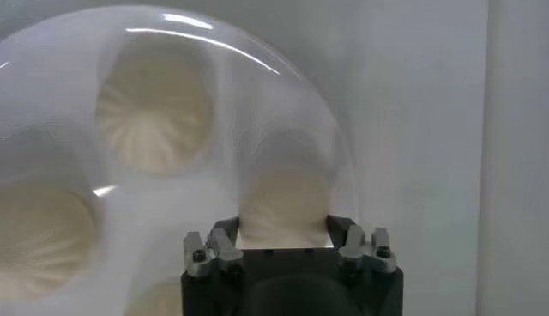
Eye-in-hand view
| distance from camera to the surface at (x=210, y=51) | 219 mm. |
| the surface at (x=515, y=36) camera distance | 297 mm. |
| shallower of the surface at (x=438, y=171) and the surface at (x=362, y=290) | The surface at (x=362, y=290). |
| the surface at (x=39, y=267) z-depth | 185 mm. |
